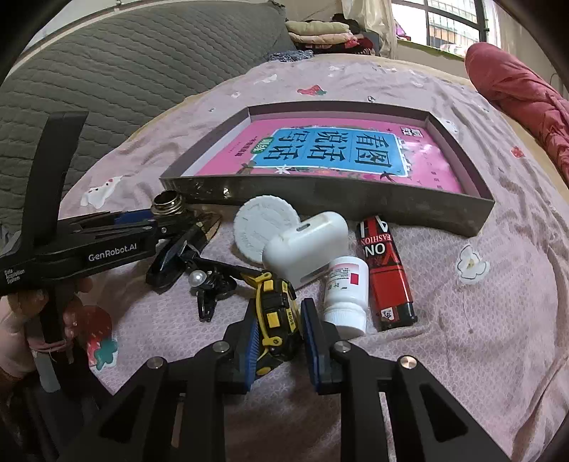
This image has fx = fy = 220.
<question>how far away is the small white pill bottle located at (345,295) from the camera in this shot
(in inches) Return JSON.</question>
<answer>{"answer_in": 4.5}</answer>
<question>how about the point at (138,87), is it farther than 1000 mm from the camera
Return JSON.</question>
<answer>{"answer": false}</answer>
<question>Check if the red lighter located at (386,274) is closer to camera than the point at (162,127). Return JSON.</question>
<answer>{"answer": true}</answer>
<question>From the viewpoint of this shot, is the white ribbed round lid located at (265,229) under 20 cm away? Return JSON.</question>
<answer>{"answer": true}</answer>
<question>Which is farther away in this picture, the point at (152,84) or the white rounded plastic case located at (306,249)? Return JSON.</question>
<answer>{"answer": "point at (152,84)"}</answer>
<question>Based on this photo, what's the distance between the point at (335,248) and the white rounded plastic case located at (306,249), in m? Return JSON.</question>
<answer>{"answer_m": 0.022}</answer>
